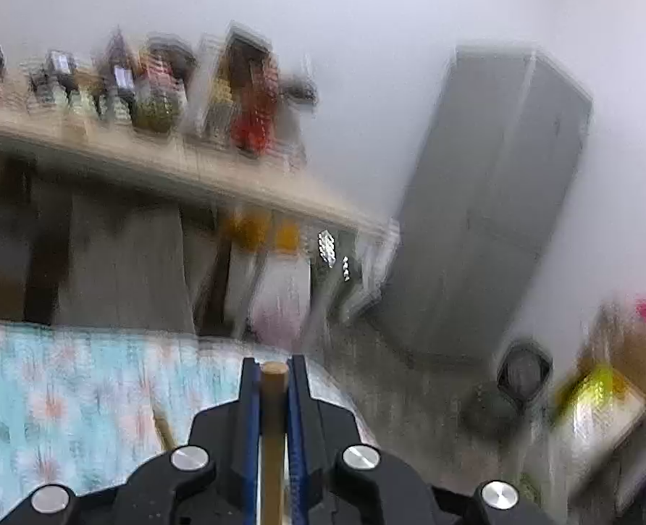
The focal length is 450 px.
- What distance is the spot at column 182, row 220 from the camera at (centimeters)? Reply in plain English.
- From the viewpoint of this photo, the spot at column 182, row 220 is 154.5cm away.
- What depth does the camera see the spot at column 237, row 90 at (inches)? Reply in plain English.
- The camera sees the spot at column 237, row 90 at a depth of 63.4in.
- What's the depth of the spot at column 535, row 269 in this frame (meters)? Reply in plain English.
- Along the camera's viewing axis, the spot at column 535, row 269 is 2.270m out.
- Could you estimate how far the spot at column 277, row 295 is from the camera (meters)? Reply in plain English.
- In this image, the depth of the spot at column 277, row 295 is roughly 1.747m.
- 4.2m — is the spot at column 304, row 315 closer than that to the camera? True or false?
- true
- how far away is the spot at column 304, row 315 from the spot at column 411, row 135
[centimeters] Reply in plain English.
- Between the spot at column 411, row 135 and the spot at column 304, row 315, the distance is 126.4cm.
